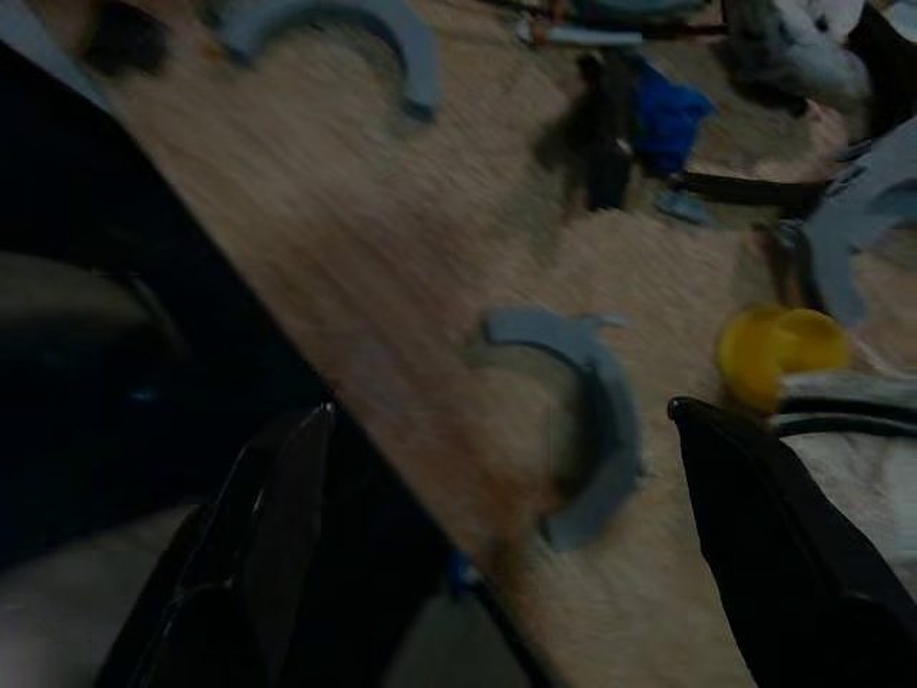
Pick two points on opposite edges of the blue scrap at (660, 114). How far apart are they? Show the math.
True span ≈ 2.0 cm
Edges: (640, 153), (676, 86)
Span in pixels = √((676 − 640)² + (153 − 86)²) = 76 px
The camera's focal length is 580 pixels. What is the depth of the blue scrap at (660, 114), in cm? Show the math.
Depth = focal length × true span / span in pixels = 580 × 2.0 / 76 = 15.3 cm
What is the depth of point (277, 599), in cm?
7.6
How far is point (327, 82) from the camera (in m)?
0.174
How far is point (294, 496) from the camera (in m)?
0.087
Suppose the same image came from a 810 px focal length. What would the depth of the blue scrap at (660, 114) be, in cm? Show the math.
Depth = focal length × true span / span in pixels = 810 × 2.0 / 76 = 21.3 cm
